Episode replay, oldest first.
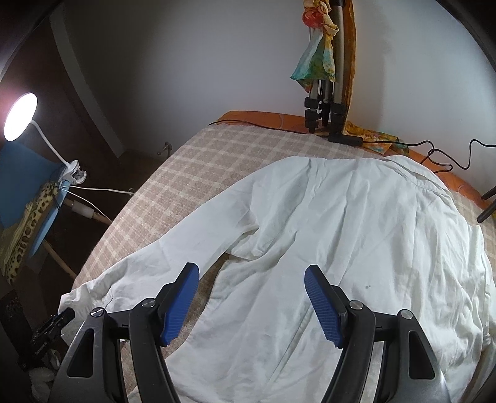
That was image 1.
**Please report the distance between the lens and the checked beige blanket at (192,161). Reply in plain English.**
Close to 369 mm.

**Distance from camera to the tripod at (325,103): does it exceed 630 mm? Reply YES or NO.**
NO.

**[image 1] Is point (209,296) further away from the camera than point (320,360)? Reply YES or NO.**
YES.

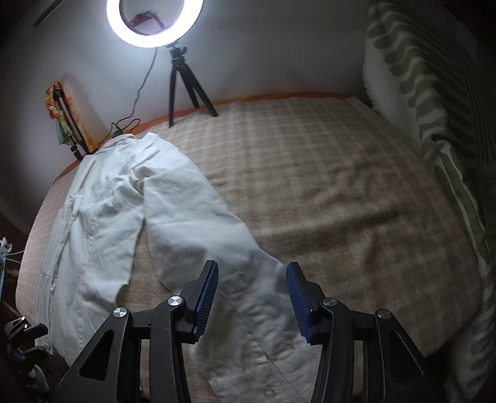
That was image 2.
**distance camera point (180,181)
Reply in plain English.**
Close to 252 mm.

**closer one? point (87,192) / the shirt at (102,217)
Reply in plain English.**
That's the shirt at (102,217).

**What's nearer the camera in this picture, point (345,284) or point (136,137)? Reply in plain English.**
The closer one is point (345,284).

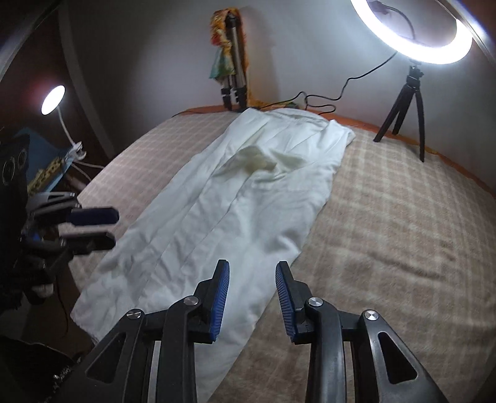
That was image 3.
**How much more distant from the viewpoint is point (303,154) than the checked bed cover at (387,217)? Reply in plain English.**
It's 70 mm farther away.

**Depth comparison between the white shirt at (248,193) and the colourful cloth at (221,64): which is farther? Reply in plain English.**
The colourful cloth is the farther one.

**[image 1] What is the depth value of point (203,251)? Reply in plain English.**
Looks like 240 mm.

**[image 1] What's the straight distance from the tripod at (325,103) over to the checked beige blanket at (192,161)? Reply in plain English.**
Around 290 mm, point to point.

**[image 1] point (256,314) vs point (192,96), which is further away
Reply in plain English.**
Point (192,96) lies farther out.

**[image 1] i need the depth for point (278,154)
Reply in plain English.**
331 mm from the camera.

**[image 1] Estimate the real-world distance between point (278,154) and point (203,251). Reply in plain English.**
Looks like 213 mm.

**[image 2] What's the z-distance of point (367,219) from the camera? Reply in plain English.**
It's about 213 mm away.

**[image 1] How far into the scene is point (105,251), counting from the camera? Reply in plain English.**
284 mm from the camera.

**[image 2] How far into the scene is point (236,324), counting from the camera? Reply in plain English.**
It's 166 mm away.

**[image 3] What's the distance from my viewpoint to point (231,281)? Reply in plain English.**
Around 187 mm.

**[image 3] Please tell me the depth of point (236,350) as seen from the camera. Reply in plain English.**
Around 142 mm.

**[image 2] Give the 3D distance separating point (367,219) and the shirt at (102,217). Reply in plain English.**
approx 421 mm

